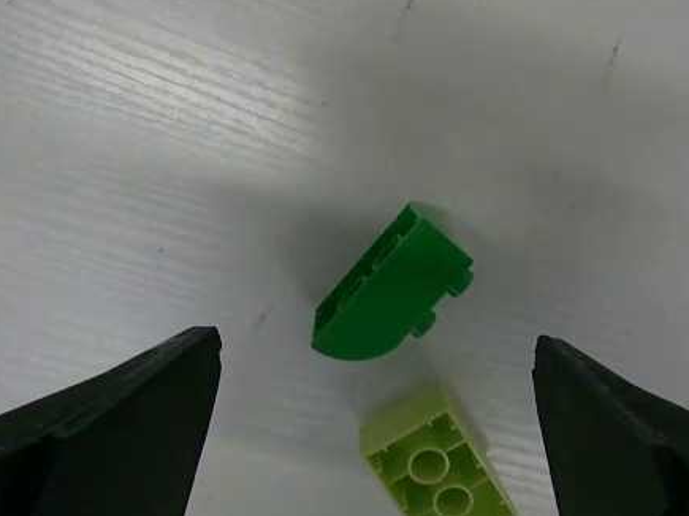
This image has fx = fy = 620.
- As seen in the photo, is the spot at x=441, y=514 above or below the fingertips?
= below
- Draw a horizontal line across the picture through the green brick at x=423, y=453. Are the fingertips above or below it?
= above
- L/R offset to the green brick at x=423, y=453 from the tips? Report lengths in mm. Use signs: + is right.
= 14
